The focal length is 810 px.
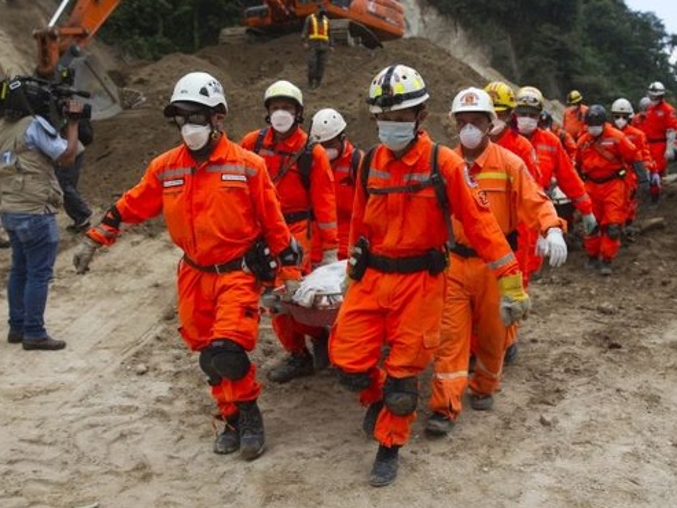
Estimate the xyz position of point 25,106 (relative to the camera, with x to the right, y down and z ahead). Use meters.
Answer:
(-2.47, -1.17, 6.47)

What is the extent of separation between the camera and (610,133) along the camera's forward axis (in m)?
9.55

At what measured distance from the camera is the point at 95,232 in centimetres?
509

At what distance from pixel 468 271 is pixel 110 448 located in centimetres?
250

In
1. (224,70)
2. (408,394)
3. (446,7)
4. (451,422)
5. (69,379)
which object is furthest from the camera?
(446,7)

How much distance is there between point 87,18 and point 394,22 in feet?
28.0

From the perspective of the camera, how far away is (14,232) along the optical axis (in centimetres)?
654

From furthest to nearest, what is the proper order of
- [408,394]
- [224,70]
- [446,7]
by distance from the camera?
[446,7], [224,70], [408,394]

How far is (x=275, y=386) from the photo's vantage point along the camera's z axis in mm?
6133

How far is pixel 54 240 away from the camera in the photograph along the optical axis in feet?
21.9

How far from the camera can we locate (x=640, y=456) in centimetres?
477

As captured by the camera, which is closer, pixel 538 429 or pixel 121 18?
pixel 538 429

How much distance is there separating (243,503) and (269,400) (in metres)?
1.56

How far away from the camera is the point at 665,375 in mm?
6241

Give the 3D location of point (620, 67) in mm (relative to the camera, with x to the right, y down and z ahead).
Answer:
(13686, -9048, 38869)

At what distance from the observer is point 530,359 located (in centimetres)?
673

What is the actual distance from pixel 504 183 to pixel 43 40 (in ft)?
30.8

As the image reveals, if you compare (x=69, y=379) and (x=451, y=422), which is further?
(x=69, y=379)

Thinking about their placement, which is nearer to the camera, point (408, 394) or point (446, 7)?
point (408, 394)

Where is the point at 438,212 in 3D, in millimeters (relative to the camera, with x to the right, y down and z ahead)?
(554, -231, 4449)

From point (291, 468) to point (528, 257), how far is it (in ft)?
8.77

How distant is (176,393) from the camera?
593cm

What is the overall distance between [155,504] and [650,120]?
1238cm
